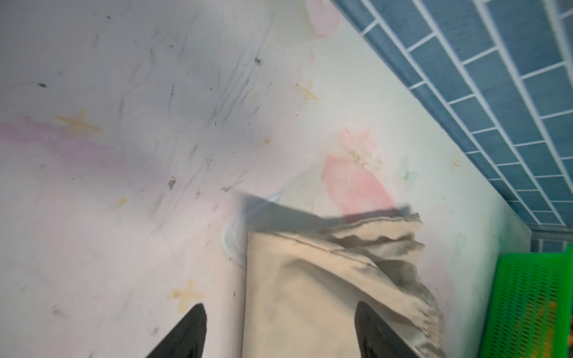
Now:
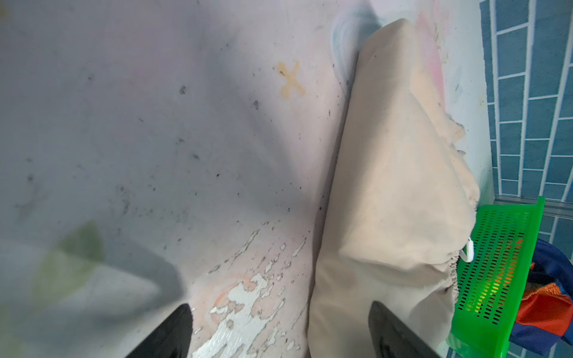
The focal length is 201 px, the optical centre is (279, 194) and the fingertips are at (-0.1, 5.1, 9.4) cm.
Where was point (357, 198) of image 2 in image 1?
out of view
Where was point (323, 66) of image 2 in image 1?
[219, 266]
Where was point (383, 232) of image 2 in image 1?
out of view
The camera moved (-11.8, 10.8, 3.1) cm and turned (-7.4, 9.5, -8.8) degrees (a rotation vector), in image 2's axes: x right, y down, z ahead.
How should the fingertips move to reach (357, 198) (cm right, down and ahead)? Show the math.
In image 1: out of view, so can't triangulate
Depth by eye ≈ 13.6 cm
Right of the camera = (x - centre x) * depth / focal length = (357 - 279) * 13.6 / 201 = 5.3 cm
Down from the camera = (y - centre y) * depth / focal length = (198 - 194) * 13.6 / 201 = 0.3 cm
Offset = (right, down, depth) - fingertips = (5.3, 0.3, 13.6) - (-0.1, 5.1, 9.4) = (5.4, -4.8, 4.2) cm
Between the fingers? no
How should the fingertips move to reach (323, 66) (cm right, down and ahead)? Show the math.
In image 1: (219, 266)
Lens distortion: small, but non-square pixels can throw off triangulation
Depth by eye ≈ 13.8 cm
Right of the camera ≈ 3.0 cm
Down from the camera ≈ -8.2 cm
Offset = (right, down, depth) - fingertips = (3.0, -8.2, 13.8) - (-0.1, 5.1, 9.4) = (3.1, -13.3, 4.4) cm
Between the fingers? no
